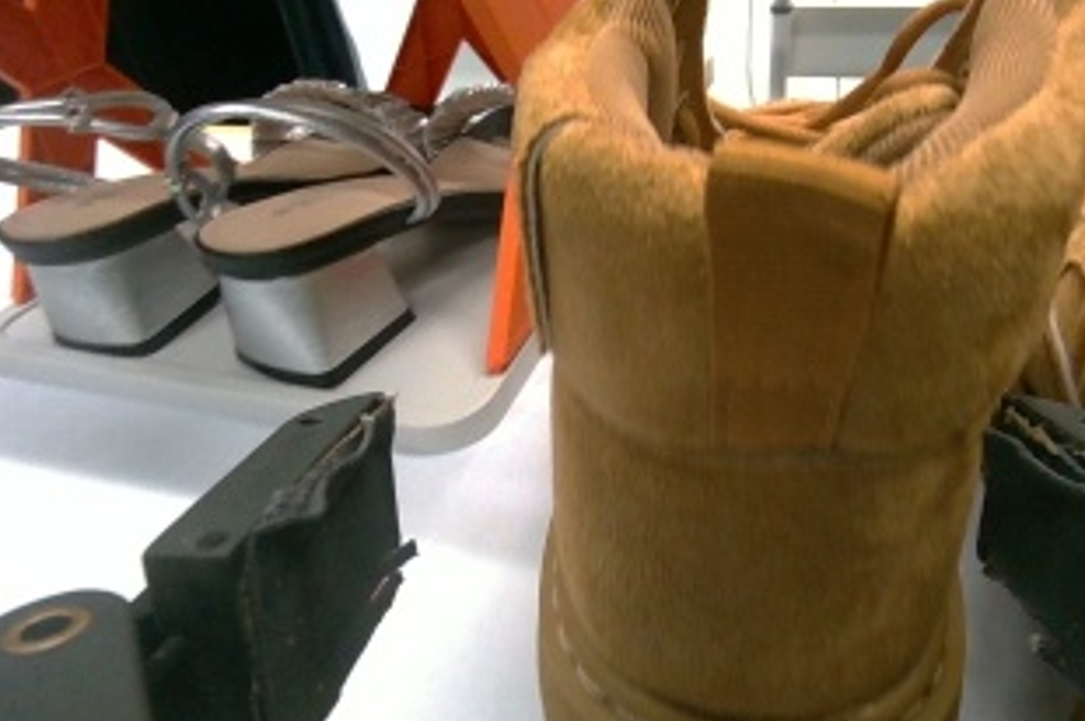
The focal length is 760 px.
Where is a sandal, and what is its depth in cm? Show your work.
Pixel: (309, 295)
Endpoints: (340, 110), (353, 368)
Apparent size = sqrt((353 - 340)**2 + (368 - 110)**2) = 258 px
Physical size ~ 8.7 cm
Depth = focal length * physical size / apparent size = 760 * 8.7 / 258 = 25.6 cm
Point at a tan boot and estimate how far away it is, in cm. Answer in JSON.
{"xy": [789, 295], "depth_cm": 7.1}
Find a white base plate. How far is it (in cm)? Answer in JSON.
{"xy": [456, 400], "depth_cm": 25.6}
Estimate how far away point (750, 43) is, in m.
1.75
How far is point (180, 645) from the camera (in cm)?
6.5
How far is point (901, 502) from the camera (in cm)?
8.5
